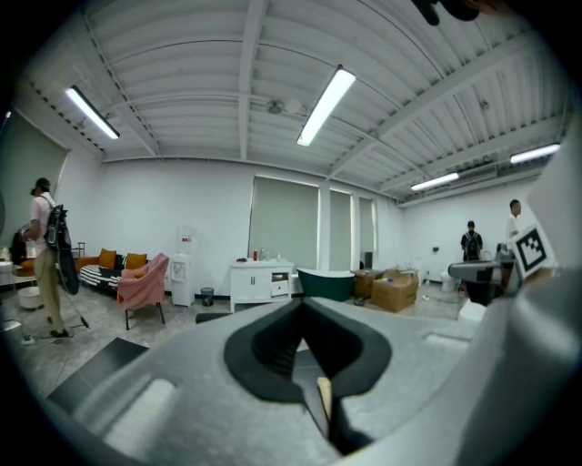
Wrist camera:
In the actual world, the point at (196, 298) is how far from the point at (285, 286)? Reply in plain English. Taking depth into account, the point at (196, 298) and the point at (285, 286) are 1.62 meters apart.
What distance is the point at (285, 134) from the camera at? Reply in plain English. From where the picture was taken, the point at (285, 134) is about 1.95 meters away.
At which pixel can you see a white cabinet, and how far away, in m? (260, 280), 1.98 meters
